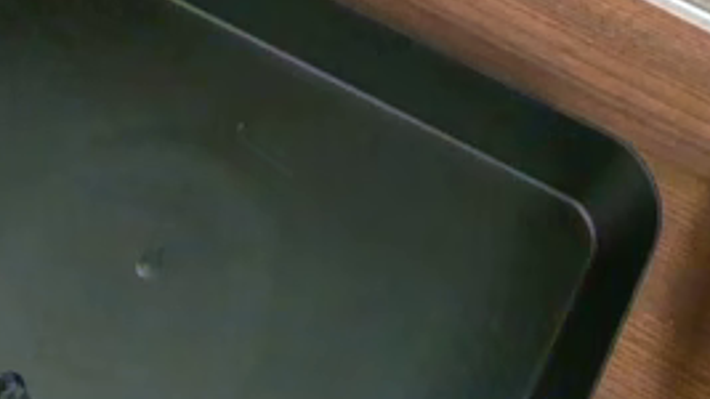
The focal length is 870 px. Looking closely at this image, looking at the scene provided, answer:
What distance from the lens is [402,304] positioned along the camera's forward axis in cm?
27.9

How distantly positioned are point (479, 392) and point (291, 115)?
109 millimetres

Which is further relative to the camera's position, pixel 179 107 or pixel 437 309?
pixel 179 107

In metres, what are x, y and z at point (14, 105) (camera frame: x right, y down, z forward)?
(-0.112, -0.032, 0.301)

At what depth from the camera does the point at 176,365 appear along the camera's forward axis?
0.276m

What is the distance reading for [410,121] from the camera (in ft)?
0.965

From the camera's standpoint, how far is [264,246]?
0.285m

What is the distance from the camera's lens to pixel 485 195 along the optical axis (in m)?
0.287

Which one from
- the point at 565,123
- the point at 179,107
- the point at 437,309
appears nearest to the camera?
the point at 565,123

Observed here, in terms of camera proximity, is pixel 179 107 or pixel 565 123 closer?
pixel 565 123

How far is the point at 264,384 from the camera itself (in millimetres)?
274

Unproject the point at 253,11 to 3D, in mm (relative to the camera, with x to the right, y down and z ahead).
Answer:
(-34, -63, 293)

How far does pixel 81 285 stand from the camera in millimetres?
284

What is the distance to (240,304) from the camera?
281 millimetres

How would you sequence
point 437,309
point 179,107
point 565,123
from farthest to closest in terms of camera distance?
point 179,107 > point 437,309 > point 565,123

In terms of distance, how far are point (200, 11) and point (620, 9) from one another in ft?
0.500

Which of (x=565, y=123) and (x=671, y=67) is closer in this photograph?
(x=565, y=123)

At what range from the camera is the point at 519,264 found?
28.1 cm

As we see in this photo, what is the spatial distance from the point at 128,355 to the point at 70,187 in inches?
2.28

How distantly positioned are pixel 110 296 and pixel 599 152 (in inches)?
6.19

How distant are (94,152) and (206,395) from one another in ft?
0.285

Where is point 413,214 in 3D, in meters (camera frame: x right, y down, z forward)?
(0.020, 0.004, 0.286)
